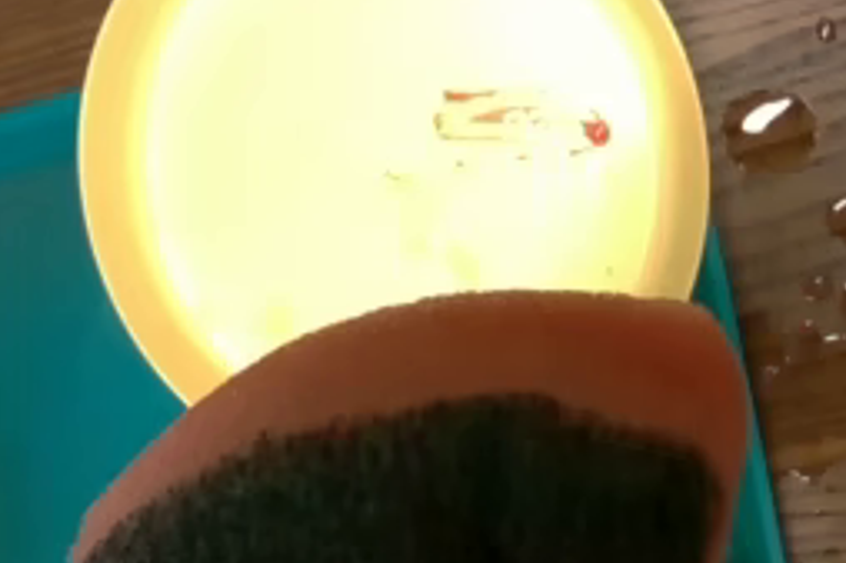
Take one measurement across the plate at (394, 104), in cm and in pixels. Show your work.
True size ≈ 17.6 cm
Opposite edges: (83, 157), (673, 33)
Apparent size = √((673 − 83)² + (157 − 33)²) = 603 px
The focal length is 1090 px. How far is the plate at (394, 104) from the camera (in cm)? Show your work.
Distance = focal length × true size / apparent size = 1090 × 17.6 / 603 = 31.8 cm
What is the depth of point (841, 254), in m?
0.313
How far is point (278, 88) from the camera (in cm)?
32.4
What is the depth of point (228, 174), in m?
0.335
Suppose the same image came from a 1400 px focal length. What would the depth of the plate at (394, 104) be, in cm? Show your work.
Distance = focal length × true size / apparent size = 1400 × 17.6 / 603 = 40.9 cm
